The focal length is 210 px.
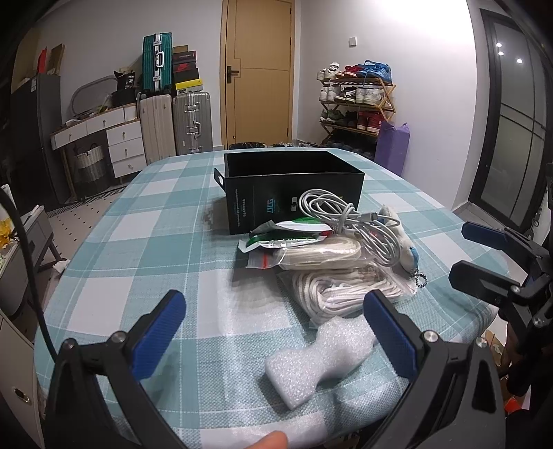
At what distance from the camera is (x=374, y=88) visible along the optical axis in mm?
1175

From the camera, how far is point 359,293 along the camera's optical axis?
0.516ft

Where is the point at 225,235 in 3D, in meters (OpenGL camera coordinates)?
(-0.063, -0.008, -0.266)

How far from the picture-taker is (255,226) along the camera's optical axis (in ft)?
0.865

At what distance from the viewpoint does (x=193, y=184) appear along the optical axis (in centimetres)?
41.0

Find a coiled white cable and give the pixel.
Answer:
(359, 226)

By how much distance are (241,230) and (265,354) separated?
6.31 inches

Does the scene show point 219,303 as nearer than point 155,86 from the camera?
Yes

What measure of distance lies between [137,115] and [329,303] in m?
2.090

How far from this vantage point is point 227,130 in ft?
7.541

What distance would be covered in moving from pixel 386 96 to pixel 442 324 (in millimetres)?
1623

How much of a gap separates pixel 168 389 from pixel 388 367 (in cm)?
16.1

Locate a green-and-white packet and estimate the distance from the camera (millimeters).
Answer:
(287, 235), 193 millimeters

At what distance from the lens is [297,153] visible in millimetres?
340

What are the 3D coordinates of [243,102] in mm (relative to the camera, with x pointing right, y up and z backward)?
(-366, 1494, -2173)

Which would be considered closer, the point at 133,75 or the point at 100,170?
the point at 133,75

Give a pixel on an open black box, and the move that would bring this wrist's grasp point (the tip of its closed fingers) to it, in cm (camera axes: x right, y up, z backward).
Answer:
(294, 188), offset (2.4, 8.2, -11.5)

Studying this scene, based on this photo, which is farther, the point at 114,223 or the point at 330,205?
the point at 114,223

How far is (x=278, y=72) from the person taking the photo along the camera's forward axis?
6.848 feet

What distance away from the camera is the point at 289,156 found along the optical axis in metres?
0.340
